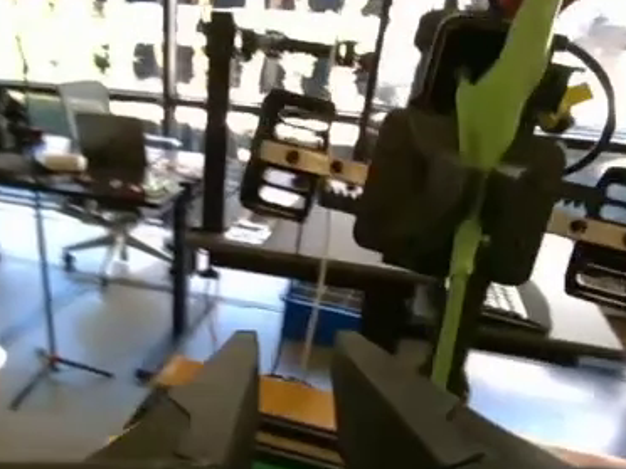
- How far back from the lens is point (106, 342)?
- It's about 97.2 in away.
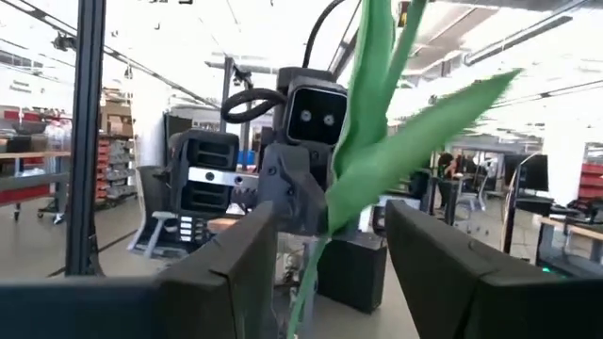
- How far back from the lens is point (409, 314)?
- It's about 106.9 in away.
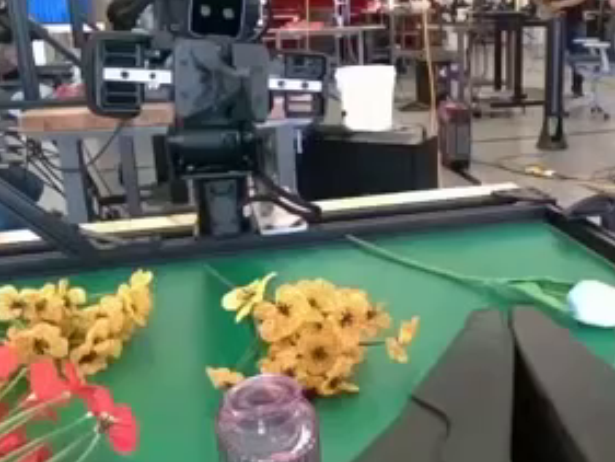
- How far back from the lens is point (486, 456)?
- It's about 2.4 in away.
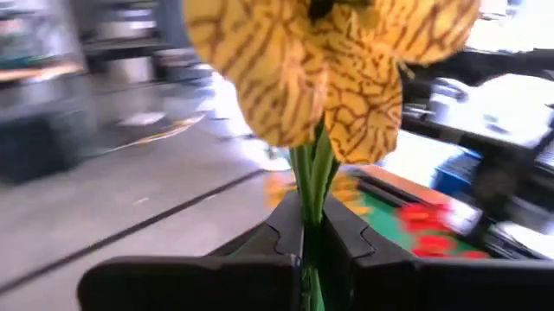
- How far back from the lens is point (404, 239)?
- It's about 26.9 in away.
